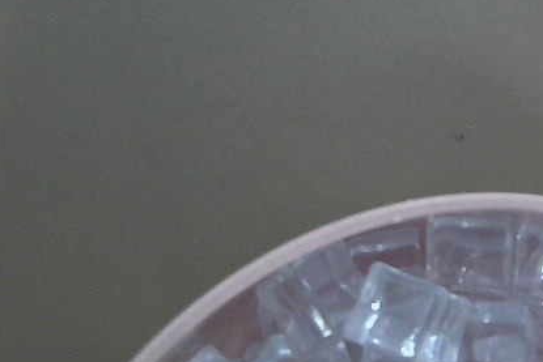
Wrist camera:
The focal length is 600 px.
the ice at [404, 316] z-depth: 171 mm
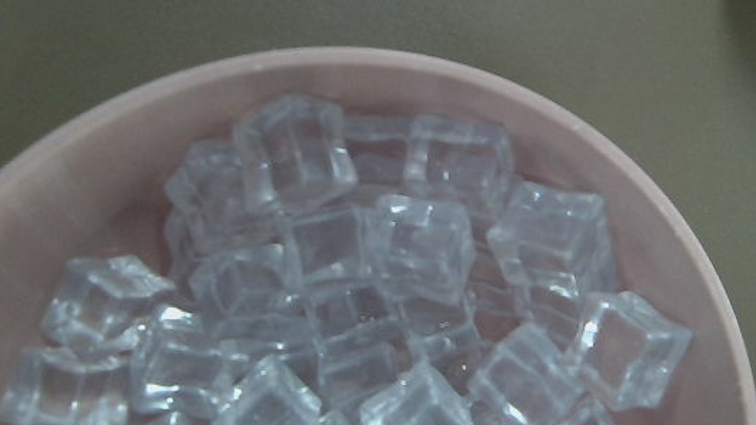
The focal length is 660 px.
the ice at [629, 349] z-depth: 184 mm
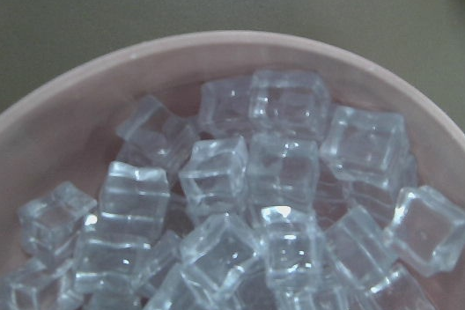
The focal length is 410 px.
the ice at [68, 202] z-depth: 154 mm
